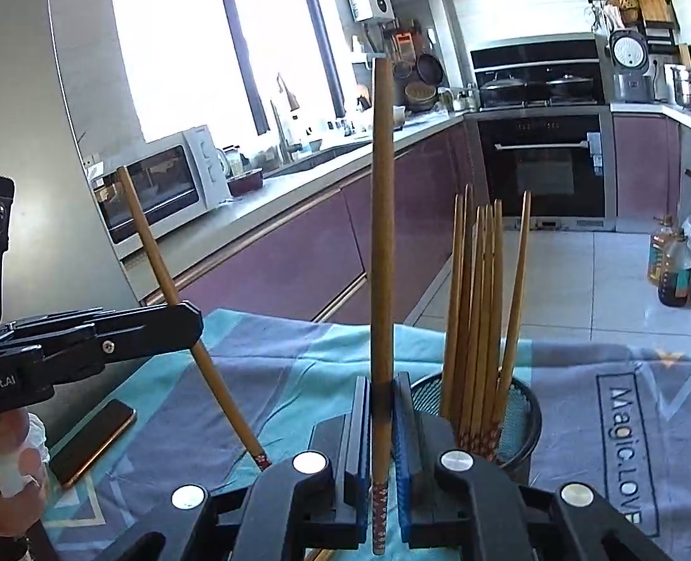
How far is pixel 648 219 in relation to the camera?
173.4 cm

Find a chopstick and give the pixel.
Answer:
(172, 291)

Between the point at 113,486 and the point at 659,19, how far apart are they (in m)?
3.01

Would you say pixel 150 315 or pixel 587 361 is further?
pixel 587 361

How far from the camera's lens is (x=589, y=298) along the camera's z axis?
1.48m

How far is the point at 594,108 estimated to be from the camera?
64.19 inches

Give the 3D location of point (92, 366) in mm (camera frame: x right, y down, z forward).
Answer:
(-92, 30, 117)

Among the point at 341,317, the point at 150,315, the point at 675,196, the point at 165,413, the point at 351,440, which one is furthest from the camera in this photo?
the point at 675,196

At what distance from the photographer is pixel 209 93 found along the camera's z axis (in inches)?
59.35

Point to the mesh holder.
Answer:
(521,425)

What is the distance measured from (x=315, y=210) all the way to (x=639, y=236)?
6.247 ft

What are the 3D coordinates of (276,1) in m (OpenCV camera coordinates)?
(-0.419, -1.555, 1.745)

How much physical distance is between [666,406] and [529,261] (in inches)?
71.89

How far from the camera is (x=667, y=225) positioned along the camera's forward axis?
4.377 ft

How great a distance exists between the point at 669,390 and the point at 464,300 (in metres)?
0.22

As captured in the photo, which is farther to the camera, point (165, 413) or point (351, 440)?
point (165, 413)

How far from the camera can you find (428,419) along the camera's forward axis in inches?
3.70

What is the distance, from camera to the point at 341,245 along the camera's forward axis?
1.21 metres

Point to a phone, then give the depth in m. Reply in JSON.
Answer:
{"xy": [93, 444], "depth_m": 0.377}

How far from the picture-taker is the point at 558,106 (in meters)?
1.76
